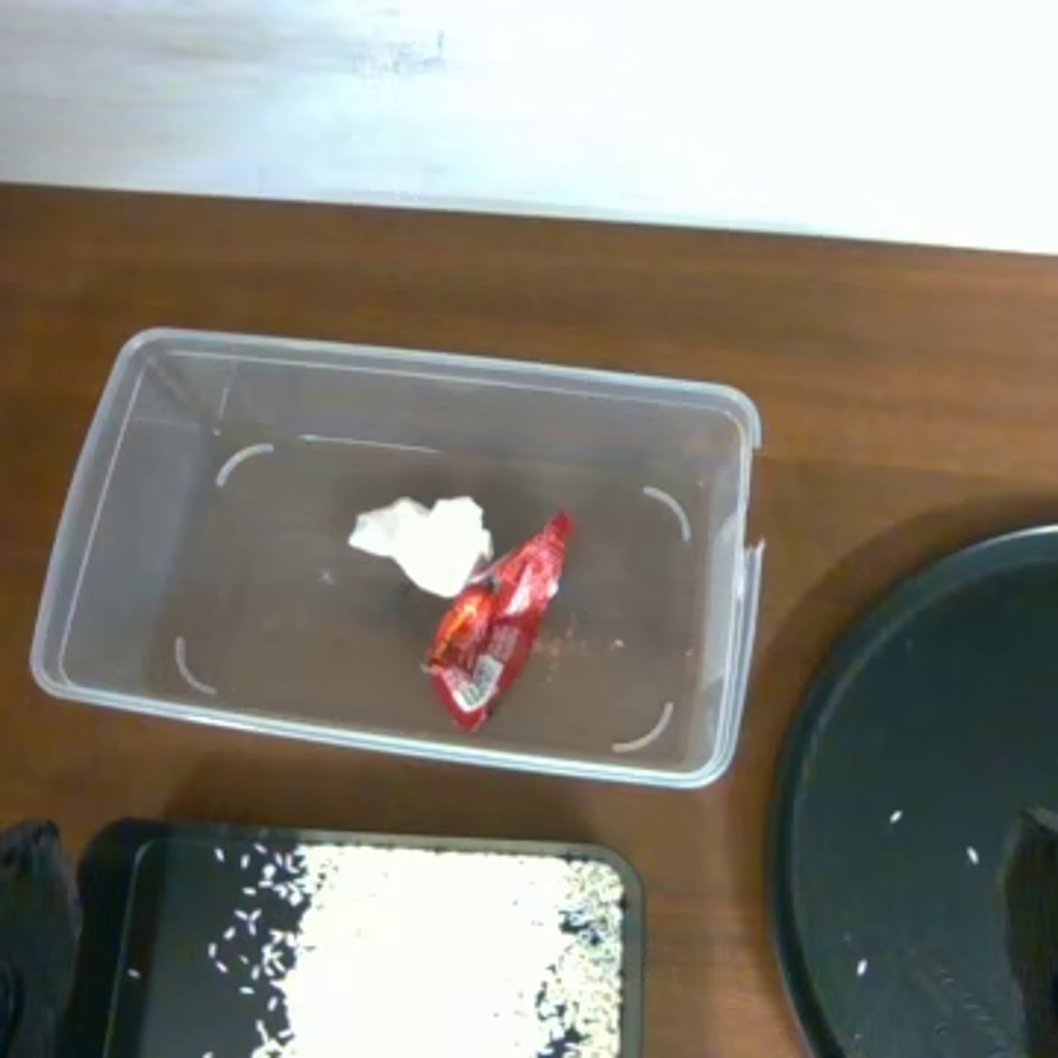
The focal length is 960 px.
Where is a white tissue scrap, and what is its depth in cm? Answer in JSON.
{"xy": [433, 539], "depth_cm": 49.9}
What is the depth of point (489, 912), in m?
0.473
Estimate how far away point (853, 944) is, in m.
0.459
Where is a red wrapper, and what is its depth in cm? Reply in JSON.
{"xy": [492, 621], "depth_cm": 49.3}
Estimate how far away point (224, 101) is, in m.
0.539
